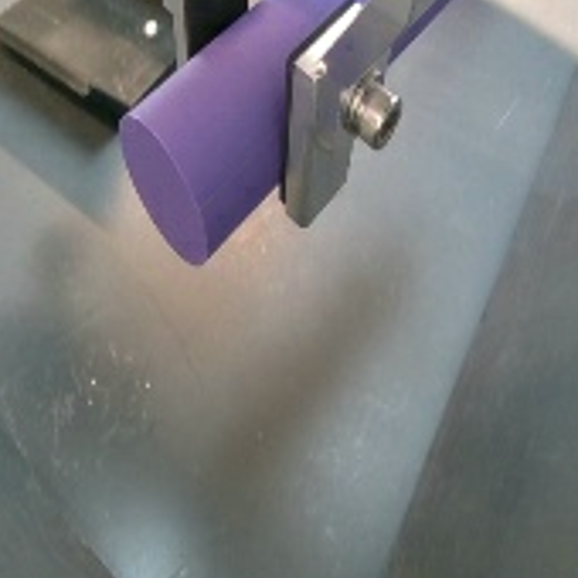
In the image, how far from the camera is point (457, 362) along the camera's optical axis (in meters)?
0.249

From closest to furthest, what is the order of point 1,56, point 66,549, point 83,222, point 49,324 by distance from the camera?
point 66,549, point 49,324, point 83,222, point 1,56

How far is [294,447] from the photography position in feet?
0.741

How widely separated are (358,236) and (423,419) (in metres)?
0.077

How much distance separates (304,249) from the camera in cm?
27.0

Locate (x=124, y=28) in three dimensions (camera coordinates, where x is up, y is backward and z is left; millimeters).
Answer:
(126, -326, 106)

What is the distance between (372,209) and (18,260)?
0.601 feet

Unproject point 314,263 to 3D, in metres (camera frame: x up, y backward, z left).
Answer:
(0.010, -0.267, -0.012)

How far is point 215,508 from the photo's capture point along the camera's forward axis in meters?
0.212

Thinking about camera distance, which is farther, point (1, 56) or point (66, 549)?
point (1, 56)

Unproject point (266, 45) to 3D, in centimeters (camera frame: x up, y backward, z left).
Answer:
(4.3, -12.2, 0.5)

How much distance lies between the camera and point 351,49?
0.108 metres

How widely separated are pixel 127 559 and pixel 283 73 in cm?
15.1

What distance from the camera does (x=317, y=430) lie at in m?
0.230

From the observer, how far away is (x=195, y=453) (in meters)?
0.220

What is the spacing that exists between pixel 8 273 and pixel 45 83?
0.360 ft

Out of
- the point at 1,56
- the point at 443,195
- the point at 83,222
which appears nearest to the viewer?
the point at 83,222

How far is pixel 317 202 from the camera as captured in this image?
132 millimetres

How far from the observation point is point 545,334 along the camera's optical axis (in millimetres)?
220

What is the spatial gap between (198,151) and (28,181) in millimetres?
206

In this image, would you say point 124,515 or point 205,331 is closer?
point 124,515

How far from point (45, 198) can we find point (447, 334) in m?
0.210
